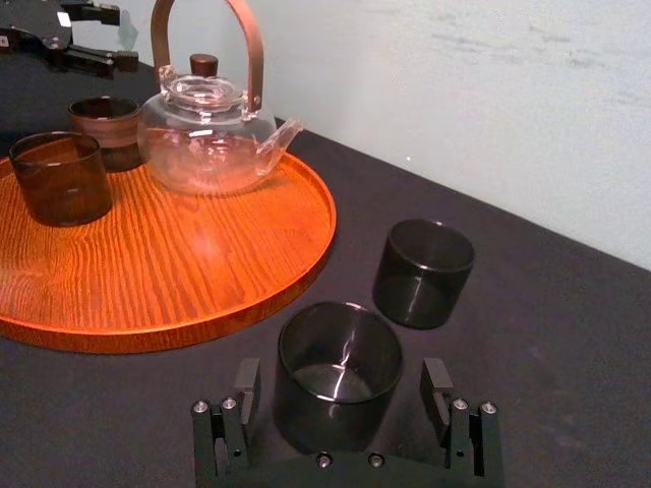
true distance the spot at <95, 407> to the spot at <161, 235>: 6.4 in
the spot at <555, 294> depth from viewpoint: 14.1 in
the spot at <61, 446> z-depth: 8.0 in
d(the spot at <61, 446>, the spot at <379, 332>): 7.0 in
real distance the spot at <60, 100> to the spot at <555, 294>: 27.1 in
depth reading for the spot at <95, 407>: 8.7 in
